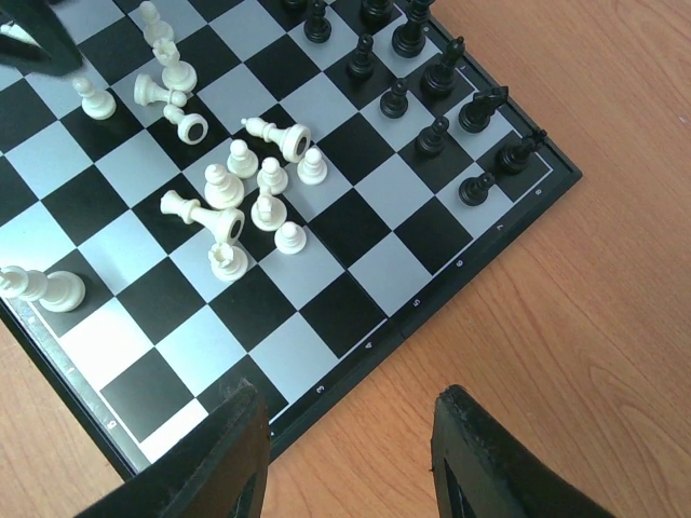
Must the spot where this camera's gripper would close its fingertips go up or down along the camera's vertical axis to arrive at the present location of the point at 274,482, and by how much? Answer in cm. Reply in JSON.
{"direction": "down", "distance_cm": 7.9}

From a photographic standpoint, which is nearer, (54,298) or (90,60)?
(54,298)

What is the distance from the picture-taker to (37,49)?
173 mm

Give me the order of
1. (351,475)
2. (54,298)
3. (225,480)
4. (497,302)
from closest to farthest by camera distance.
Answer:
(225,480) → (54,298) → (351,475) → (497,302)

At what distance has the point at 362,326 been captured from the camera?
21.3cm

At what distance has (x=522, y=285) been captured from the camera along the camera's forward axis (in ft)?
0.793

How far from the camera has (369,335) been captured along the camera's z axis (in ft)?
0.700

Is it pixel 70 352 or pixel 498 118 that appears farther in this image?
pixel 498 118

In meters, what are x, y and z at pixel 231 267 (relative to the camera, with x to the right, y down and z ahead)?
(-0.055, 0.004, 0.204)

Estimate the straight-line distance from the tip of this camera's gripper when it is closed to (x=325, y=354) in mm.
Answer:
115

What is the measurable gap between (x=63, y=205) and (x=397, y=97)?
0.181m

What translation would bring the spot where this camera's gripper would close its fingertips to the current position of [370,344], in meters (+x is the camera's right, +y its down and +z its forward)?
(0.011, 0.009, 0.117)

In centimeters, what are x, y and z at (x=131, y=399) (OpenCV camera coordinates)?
(-10.1, 6.7, 19.7)

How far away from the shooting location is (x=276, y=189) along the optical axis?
8.52 inches

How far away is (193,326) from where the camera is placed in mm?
206

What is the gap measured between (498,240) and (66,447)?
0.801 feet

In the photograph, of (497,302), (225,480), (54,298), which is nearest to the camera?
(225,480)

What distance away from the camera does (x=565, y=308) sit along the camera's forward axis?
0.241 metres

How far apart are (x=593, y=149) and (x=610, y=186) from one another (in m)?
0.025

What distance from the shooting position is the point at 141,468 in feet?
0.630

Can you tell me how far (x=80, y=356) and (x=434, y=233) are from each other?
0.185 m

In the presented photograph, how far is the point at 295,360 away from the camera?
0.207 m

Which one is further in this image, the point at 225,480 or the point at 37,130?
the point at 37,130

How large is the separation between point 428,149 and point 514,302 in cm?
9.9

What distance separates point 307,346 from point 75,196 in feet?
0.459

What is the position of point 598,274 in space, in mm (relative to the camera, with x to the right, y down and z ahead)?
(149, 10, 247)

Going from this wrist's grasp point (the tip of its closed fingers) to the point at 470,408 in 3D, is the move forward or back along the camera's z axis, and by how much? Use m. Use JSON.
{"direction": "back", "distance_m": 0.019}
